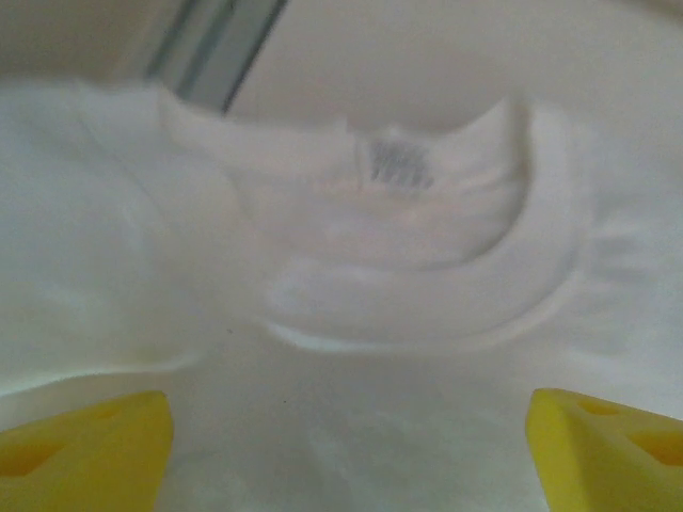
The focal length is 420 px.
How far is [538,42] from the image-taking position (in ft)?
0.810

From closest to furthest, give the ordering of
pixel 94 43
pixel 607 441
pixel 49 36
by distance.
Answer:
pixel 607 441 → pixel 49 36 → pixel 94 43

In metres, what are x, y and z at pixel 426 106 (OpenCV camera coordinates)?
(0.047, -0.083, 0.233)

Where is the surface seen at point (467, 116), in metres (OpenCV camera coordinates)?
(0.070, -0.077, 0.233)

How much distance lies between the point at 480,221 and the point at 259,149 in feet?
0.348

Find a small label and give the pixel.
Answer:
(397, 165)

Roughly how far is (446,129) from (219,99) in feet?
0.427

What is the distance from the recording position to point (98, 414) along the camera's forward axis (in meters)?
0.080

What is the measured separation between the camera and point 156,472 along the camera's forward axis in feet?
0.287

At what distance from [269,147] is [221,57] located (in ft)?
0.330

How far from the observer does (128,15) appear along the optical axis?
0.245 meters

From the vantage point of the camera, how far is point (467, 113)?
234 mm

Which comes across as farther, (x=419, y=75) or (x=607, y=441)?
(x=419, y=75)

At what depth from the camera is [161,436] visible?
9.3cm

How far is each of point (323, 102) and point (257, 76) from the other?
0.039 meters

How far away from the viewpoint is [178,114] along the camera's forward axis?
0.627ft

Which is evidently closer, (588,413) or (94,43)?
(588,413)

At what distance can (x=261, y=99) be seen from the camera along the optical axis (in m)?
0.225
